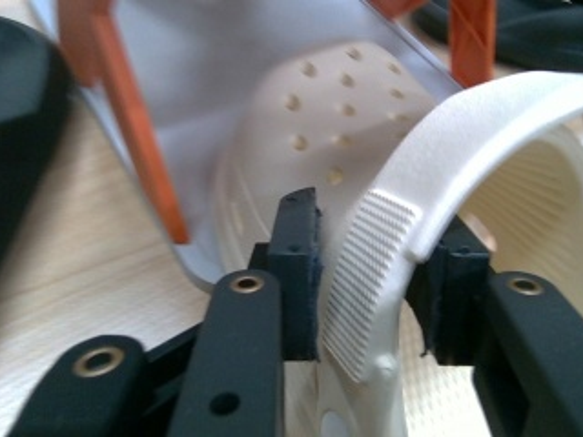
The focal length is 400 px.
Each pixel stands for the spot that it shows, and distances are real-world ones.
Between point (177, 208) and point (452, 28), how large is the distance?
0.772 feet

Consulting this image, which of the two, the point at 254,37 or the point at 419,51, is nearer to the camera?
the point at 254,37

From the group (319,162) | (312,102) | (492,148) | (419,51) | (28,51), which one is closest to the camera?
(492,148)

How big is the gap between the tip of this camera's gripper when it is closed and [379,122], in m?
0.046

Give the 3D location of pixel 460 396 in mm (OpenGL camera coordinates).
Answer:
(77, -81, -174)

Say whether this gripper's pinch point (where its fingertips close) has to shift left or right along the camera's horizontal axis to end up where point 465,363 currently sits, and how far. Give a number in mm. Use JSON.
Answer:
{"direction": "right", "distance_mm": 18}

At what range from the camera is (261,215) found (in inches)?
5.29

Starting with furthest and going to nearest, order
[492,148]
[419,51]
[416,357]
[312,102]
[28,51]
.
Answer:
[419,51] → [28,51] → [416,357] → [312,102] → [492,148]

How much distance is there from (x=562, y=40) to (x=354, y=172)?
12.83 inches

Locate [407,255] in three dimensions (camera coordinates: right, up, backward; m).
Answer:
(0.022, -0.007, -0.075)

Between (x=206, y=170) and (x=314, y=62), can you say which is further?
(x=206, y=170)

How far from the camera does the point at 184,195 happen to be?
0.193 meters

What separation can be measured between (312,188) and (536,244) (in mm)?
95

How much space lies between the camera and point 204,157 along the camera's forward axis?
0.208m

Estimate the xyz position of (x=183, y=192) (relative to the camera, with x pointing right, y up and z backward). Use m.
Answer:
(-0.051, 0.013, -0.194)

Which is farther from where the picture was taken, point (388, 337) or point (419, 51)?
point (419, 51)

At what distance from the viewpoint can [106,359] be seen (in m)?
0.062

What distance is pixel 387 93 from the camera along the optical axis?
0.510 ft

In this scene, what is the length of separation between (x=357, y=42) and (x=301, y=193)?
0.106 m

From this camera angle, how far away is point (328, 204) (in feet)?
0.358

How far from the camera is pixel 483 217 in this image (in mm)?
161

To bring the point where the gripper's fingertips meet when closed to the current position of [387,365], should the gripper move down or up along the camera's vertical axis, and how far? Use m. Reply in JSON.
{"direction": "down", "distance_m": 0.027}

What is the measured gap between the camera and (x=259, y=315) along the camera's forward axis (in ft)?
0.218

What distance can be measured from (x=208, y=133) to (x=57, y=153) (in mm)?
74

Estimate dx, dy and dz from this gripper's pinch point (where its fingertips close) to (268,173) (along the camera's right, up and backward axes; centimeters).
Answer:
(-2.6, 1.7, -2.5)

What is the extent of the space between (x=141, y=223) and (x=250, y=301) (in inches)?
5.43

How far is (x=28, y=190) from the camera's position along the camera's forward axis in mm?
176
